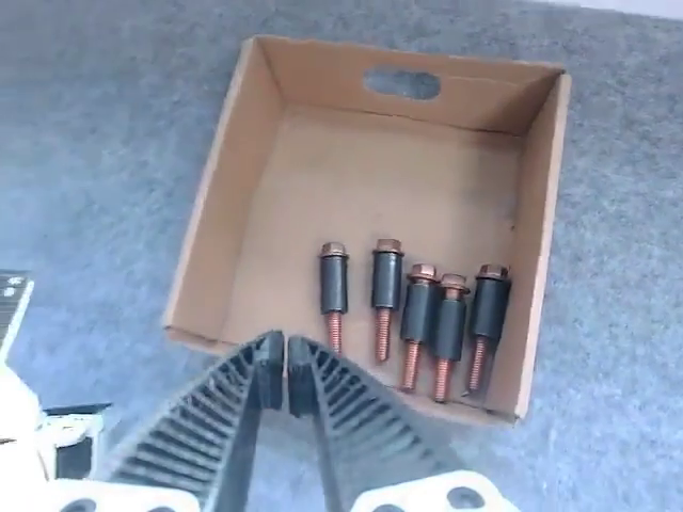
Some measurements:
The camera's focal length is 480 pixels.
30 inches — is point (141,61) closer than that to the camera?
yes
Is point (229,333) farther from the camera than point (533,450)?
yes
Give the depth of point (634,165) relative to the camera. [inches]
12 inches
How much distance separates the camera from point (327,152)? [inches]
14 inches
Please report the distance between the lens and point (149,211). [inches]
14 inches
Does point (503,153) sit beyond the 20 inches mark from the camera?
no
Estimate how far point (327,152) lies from point (634,165) in the physical scene. [inches]
8 inches
